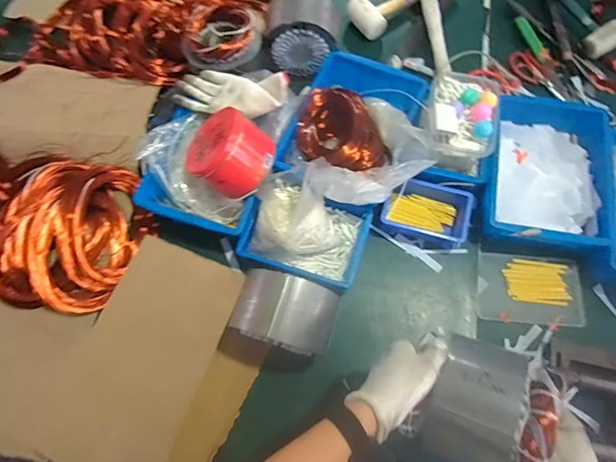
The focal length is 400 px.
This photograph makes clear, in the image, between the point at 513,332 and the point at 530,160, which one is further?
the point at 530,160

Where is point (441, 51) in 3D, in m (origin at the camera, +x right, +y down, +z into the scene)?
(0.286, -0.384, 0.845)

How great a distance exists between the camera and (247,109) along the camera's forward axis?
2.307ft

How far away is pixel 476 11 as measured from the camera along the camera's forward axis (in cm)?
93.4

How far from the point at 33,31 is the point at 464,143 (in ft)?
3.25

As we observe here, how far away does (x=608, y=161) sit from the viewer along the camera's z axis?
704 millimetres

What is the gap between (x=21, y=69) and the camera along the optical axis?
85.7 centimetres

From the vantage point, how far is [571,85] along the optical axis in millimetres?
867

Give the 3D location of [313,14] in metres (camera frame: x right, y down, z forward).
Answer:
(0.011, -0.420, 0.768)

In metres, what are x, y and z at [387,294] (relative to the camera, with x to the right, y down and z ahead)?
(0.140, 0.113, 0.700)

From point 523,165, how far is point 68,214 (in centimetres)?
84.5

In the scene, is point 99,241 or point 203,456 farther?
point 99,241

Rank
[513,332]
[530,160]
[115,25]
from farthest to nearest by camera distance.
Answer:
1. [115,25]
2. [530,160]
3. [513,332]

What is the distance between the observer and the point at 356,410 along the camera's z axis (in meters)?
0.40

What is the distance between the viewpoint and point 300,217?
63.1cm

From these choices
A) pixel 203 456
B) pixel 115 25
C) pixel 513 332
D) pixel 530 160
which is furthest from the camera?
pixel 115 25

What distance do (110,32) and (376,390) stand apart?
890 mm

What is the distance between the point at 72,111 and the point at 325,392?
0.70 meters

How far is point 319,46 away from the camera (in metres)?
0.78

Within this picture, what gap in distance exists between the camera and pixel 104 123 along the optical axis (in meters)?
0.75

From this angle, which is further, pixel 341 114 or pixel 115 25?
pixel 115 25

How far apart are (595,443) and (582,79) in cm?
72.7

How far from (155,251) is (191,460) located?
329 mm
